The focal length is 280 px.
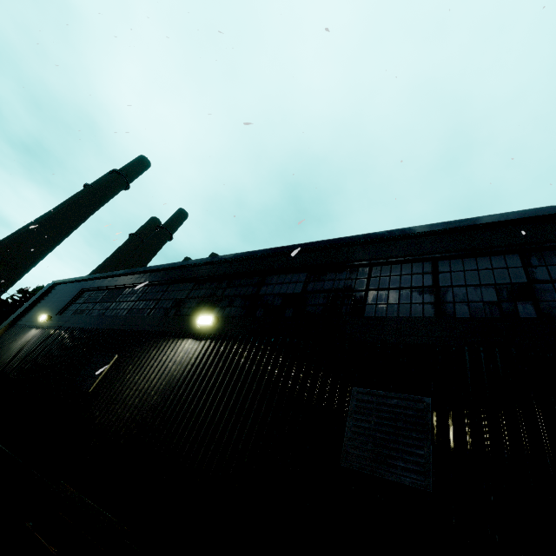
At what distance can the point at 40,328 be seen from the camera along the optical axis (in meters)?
11.2

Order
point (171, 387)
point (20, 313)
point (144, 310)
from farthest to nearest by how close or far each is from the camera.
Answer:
point (20, 313) > point (144, 310) > point (171, 387)

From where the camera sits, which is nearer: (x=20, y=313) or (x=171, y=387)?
(x=171, y=387)

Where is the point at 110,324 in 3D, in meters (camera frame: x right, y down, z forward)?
(-5.32, 1.48, 8.84)

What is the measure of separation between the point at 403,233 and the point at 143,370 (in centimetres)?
656

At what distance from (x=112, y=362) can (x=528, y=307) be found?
8.75m

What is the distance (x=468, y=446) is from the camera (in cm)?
308

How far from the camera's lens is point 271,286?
22.7ft

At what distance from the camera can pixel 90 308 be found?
10.8m

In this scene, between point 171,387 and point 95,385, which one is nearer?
point 171,387

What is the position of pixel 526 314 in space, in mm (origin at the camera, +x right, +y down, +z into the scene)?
(3511, 510, 3936)

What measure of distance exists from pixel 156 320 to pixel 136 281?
339cm

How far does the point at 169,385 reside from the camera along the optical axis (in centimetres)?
577

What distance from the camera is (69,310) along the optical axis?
1164 cm

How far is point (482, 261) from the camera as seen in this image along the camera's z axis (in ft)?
15.9

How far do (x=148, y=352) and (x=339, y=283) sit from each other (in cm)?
492

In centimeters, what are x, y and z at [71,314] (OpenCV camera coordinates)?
(-833, 149, 1122)

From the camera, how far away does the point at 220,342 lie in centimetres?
603

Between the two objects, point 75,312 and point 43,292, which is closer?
point 75,312

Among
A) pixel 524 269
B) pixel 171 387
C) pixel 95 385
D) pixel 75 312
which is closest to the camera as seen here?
pixel 524 269

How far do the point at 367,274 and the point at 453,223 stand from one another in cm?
186

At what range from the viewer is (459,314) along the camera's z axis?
14.3ft

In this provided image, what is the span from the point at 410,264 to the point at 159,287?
783 cm
